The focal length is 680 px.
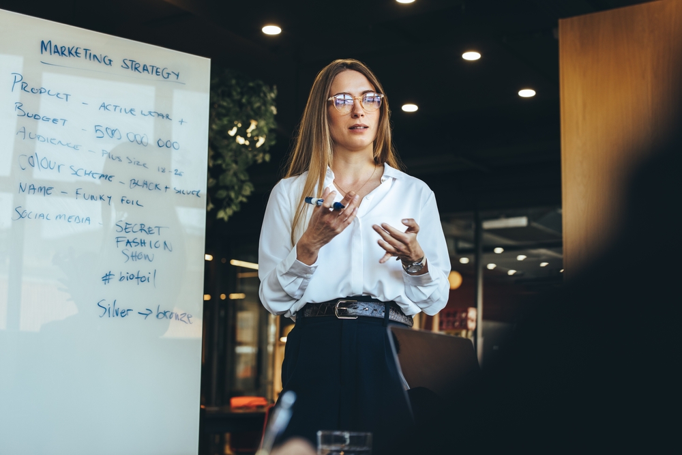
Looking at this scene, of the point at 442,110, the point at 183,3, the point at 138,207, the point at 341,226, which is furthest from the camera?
the point at 442,110

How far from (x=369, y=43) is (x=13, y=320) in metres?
3.41

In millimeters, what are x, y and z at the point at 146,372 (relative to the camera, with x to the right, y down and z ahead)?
(-626, 464, 2197)

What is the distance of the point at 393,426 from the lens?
96 centimetres

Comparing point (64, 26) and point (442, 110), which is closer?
point (64, 26)

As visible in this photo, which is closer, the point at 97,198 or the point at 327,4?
the point at 97,198

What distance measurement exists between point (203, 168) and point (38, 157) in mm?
535

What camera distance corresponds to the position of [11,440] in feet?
6.38

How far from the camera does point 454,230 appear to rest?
7.70 m

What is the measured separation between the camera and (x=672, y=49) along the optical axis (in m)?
2.28

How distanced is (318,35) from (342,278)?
126 inches

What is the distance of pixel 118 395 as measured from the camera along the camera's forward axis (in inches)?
84.0

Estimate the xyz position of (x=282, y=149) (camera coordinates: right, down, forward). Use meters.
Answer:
(-0.64, -0.84, 7.43)

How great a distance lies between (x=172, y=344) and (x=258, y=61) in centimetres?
288

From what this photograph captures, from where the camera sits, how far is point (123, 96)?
224 cm

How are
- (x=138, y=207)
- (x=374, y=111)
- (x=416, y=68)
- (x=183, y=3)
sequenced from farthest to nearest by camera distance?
1. (x=416, y=68)
2. (x=183, y=3)
3. (x=138, y=207)
4. (x=374, y=111)

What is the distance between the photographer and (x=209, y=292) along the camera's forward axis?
9195 mm

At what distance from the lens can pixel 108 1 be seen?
13.2ft

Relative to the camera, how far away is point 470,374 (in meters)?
0.67

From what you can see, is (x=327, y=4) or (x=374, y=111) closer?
(x=374, y=111)

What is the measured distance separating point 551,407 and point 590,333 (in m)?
0.07

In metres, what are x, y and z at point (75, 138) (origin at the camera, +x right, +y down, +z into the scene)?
(-0.83, -0.28, 2.13)

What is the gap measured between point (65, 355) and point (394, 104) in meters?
4.00
